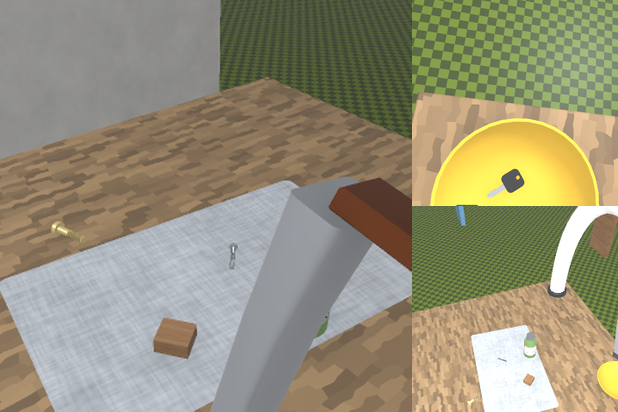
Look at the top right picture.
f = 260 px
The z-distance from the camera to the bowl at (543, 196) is 25.8 cm.
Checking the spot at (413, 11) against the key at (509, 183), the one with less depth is the key at (509, 183).
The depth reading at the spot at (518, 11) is 106.5 cm.
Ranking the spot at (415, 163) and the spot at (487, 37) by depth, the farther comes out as the spot at (487, 37).
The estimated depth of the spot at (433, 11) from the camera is 103.8 cm.
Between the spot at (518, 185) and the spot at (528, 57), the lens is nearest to the spot at (518, 185).
